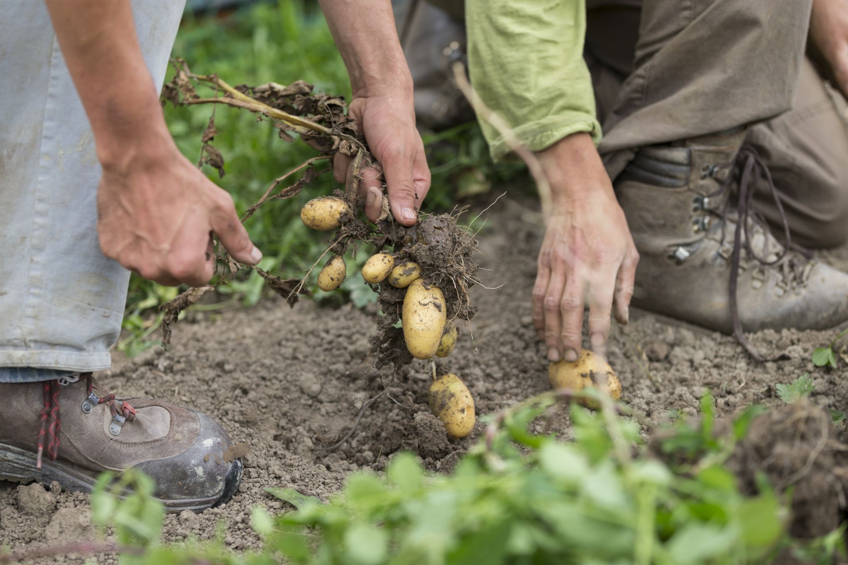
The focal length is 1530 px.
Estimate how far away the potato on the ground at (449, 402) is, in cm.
137.4
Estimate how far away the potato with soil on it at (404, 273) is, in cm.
134.1
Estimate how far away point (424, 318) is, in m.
1.32
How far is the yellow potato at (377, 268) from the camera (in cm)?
132.8
